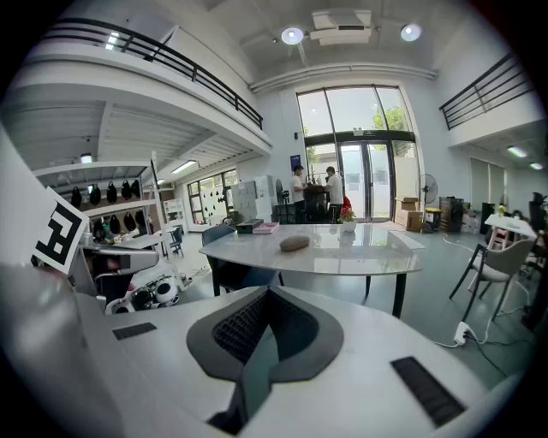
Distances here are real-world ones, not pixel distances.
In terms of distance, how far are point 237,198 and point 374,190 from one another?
167.44 inches

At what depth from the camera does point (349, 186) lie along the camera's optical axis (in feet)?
11.198

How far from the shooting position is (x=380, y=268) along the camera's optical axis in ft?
1.181

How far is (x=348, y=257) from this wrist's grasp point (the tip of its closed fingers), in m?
0.496

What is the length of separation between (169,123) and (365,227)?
309.3 cm

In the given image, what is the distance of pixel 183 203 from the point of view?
538.4cm

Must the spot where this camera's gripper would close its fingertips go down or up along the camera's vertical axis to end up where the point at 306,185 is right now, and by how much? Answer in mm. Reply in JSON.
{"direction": "up", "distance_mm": 979}

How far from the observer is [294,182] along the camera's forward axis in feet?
9.761

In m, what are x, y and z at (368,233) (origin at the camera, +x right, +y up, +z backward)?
(0.600, -0.064, -0.687)

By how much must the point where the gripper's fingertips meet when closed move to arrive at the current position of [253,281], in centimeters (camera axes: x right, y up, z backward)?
(-12.6, -37.2, -78.4)

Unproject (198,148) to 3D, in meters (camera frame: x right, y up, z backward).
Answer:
(-1.892, 1.933, -2.816)

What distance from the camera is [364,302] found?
94.8 cm

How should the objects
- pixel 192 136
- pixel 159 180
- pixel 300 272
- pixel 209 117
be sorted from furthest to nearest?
pixel 159 180
pixel 192 136
pixel 209 117
pixel 300 272

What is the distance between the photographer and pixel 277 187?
3125mm

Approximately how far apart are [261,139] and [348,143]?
2544 mm

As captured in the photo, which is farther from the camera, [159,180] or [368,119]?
[159,180]

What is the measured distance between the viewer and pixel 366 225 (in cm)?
82.8

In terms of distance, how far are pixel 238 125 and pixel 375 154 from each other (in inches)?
150.03

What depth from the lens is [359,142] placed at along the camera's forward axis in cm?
300.0

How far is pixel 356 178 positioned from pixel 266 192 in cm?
271.5

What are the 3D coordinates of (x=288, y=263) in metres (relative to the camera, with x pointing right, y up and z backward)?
(0.070, -0.167, -0.519)

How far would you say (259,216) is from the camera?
3.813 meters

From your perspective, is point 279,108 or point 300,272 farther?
point 279,108

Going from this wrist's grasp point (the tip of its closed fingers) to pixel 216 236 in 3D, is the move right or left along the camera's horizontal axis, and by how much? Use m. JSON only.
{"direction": "left", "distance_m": 0.427}

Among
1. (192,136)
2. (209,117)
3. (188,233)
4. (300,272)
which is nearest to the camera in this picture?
(300,272)

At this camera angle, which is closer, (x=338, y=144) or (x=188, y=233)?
(x=338, y=144)

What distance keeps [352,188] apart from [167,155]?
536.5 centimetres
